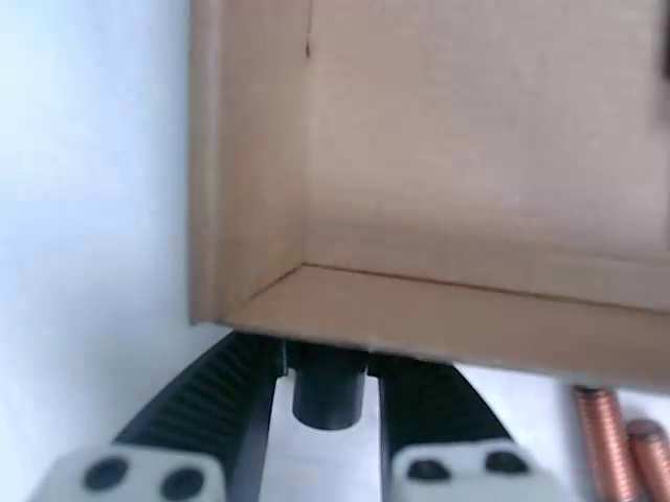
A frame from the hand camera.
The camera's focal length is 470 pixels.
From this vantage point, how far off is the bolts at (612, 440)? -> ~113mm
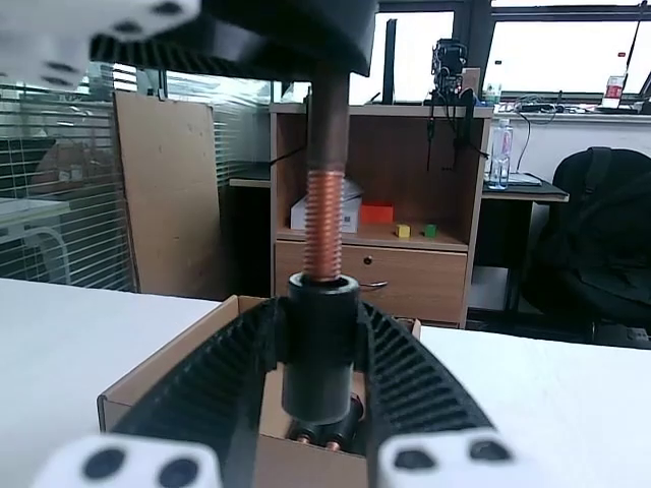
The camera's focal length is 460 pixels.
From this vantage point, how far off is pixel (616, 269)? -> ~1249mm
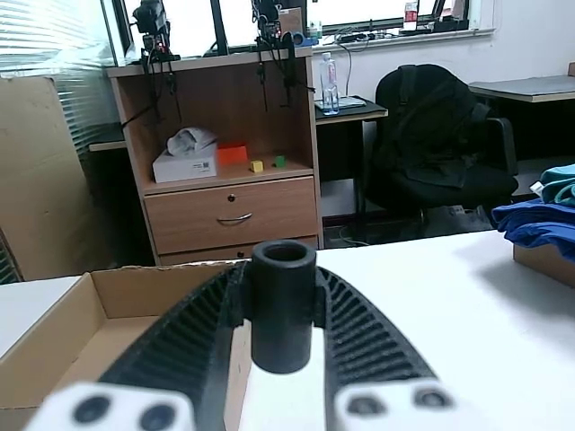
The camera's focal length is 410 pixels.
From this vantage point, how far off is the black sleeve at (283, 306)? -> ~128mm
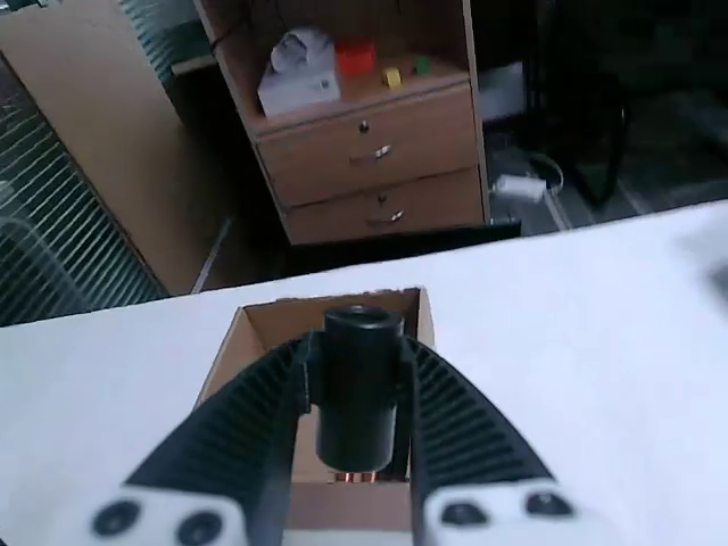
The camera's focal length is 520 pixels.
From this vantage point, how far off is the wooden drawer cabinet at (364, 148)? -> ~992mm
